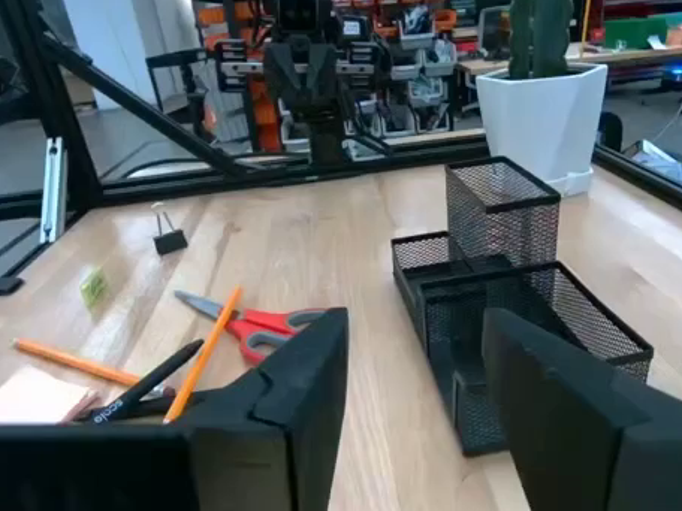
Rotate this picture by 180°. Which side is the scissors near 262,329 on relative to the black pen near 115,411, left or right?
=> left
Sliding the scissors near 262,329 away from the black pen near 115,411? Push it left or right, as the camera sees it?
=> right
